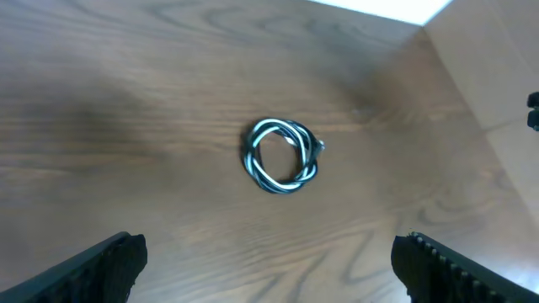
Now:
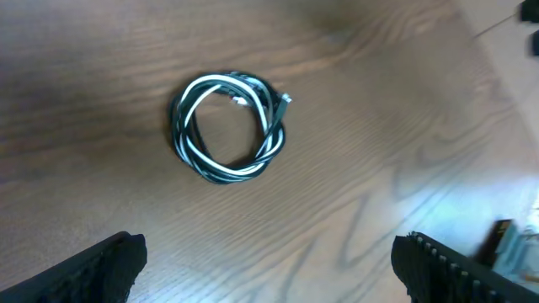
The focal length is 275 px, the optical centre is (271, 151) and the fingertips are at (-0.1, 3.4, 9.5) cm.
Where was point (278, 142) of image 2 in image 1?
[311, 173]
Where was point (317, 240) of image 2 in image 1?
[329, 253]
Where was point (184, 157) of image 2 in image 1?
[249, 168]
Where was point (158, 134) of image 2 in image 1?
[234, 149]
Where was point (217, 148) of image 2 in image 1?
[269, 169]
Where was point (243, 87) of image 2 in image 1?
[294, 131]
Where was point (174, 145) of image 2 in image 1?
[243, 159]
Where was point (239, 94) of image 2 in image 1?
[290, 136]
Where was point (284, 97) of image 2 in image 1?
[320, 143]
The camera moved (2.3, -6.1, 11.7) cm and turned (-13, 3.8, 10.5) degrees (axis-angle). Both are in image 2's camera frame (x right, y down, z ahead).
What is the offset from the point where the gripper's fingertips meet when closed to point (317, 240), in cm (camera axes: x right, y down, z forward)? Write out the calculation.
In image 1: (329, 253)
Lens distortion: small
With the camera's turn undone = (329, 253) rotated by (13, -3.8, -10.5) degrees = (319, 176)
Shift in y = 176 − 240 = -64 px
Pixels from centre = 176 − 151 = 25 px
Depth = (focal length × move down − pixels from centre × move ahead) ÷ shift = (275 × (-6.1) − 25 × 11.7) ÷ (-64) = (-1677.5 − 292.5) ÷ (-64) = -1970 ÷ (-64) = 30.8 cm
Right of the camera = (x − centre x) × depth ÷ focal length = (317 − 271) × 30.8 ÷ 275 = 5.2 cm
Down from the camera = (y − centre y) × depth ÷ focal length = (240 − 151) × 30.8 ÷ 275 = 10.0 cm
Offset = (right, down, depth) − fingertips = (5.2, 10.0, 30.8) − (-0.1, 3.4, 9.5) = (5.3, 6.6, 21.3) cm
Between the fingers? no
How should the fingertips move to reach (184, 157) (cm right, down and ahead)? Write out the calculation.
In image 1: (249, 168)
Lens distortion: small
With the camera's turn undone = (249, 168) rotated by (13, -3.8, -10.5) degrees = (228, 111)
Shift in y = 111 − 157 = -46 px
Pixels from centre = 111 − 151 = -40 px
Depth = (focal length × move down − pixels from centre × move ahead) ÷ shift = (275 × (-6.1) − (-40) × 11.7) ÷ (-46) = (-1677.5 − (-468)) ÷ (-46) = -1209.5 ÷ (-46) = 26.3 cm
Right of the camera = (x − centre x) × depth ÷ focal length = (184 − 271) × 26.3 ÷ 275 = -8.3 cm
Down from the camera = (y − centre y) × depth ÷ focal length = (157 − 151) × 26.3 ÷ 275 = 0.6 cm
Offset = (right, down, depth) − fingertips = (-8.3, 0.6, 26.3) − (-0.1, 3.4, 9.5) = (-8.2, -2.8, 16.8) cm
Between the fingers? no
